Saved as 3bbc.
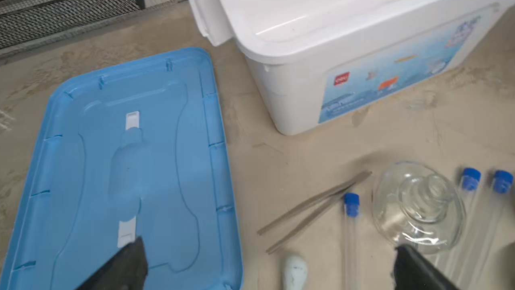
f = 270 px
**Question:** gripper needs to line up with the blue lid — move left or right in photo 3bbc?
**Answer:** Left

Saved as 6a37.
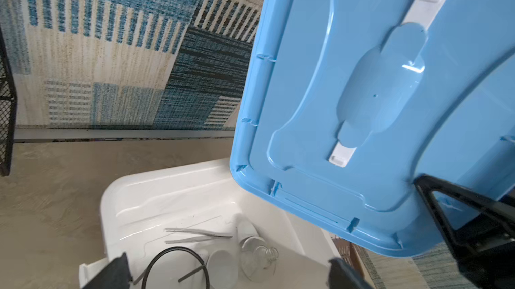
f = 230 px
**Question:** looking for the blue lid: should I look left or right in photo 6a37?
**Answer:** Right

